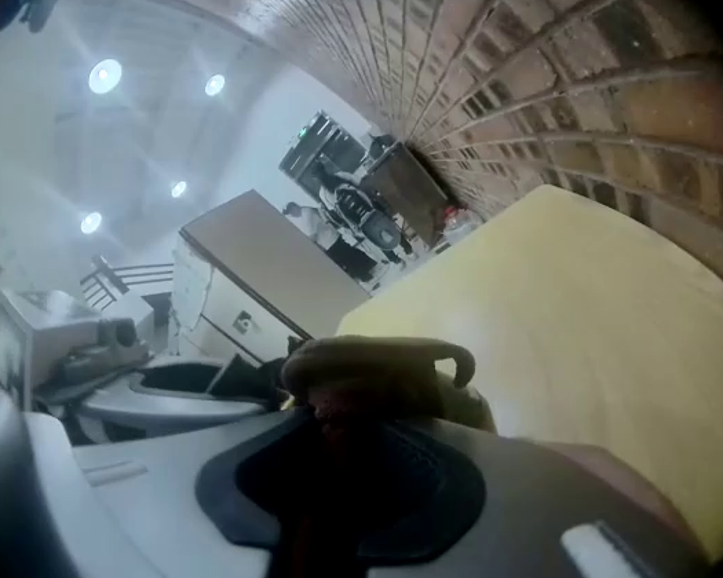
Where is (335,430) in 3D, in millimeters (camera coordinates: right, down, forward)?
(-10, 57, 73)

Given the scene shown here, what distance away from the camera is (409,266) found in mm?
2497

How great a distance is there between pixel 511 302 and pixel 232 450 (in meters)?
0.298

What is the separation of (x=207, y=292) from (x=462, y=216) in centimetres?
210.3

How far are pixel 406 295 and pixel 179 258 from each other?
75.13 inches

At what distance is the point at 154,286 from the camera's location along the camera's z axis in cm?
321.1

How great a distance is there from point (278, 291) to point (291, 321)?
27.4cm

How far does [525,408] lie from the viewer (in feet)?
0.463

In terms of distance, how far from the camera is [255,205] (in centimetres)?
184.7

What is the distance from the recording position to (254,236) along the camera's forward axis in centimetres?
168.9

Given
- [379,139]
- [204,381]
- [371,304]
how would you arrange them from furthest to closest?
1. [379,139]
2. [371,304]
3. [204,381]

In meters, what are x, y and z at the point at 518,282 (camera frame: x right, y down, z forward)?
(0.208, -0.011, 0.244)

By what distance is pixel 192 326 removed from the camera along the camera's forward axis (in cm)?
202.6

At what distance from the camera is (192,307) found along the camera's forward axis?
5.869 feet

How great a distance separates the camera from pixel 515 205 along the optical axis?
1.180 feet

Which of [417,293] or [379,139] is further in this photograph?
[379,139]

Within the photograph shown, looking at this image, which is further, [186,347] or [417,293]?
[186,347]

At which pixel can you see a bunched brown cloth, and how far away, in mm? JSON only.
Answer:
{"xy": [378, 375], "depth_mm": 88}
